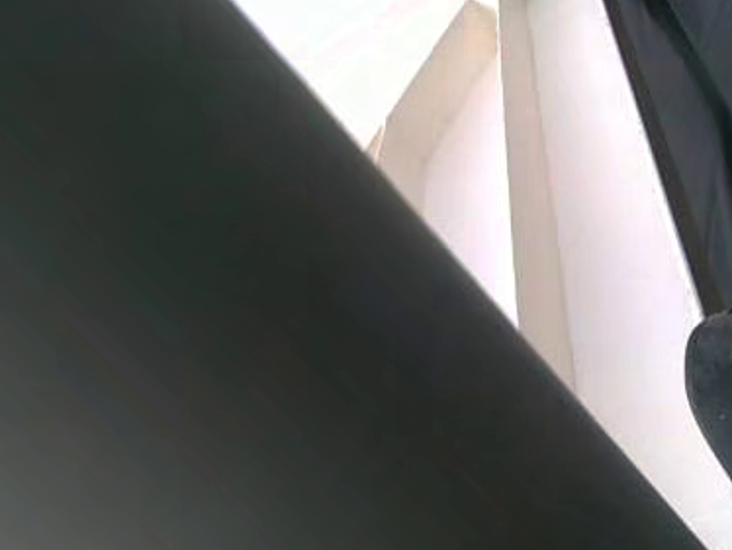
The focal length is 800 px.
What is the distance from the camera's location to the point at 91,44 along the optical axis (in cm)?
5.1

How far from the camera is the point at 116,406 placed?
0.183 ft

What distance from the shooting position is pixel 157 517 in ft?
0.19

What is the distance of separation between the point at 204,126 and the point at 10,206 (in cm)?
1.3

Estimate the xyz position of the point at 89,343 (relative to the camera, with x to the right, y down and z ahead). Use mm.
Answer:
(-18, 5, 54)

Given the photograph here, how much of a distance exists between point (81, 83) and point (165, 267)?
1.3 centimetres

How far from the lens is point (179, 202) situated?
5.3 cm

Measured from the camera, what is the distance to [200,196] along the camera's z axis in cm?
5.4

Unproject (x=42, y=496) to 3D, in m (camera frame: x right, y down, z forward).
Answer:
(-0.022, 0.015, 0.057)

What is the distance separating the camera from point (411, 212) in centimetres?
6.0

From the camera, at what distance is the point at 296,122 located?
5.6 cm

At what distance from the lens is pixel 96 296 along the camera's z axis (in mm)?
53

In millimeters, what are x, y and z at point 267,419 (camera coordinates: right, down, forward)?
(-7, 10, 56)

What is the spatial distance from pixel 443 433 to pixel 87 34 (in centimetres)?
3.6

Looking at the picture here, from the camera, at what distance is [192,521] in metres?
0.06

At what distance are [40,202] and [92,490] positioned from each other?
20mm

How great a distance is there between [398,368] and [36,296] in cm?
2.5
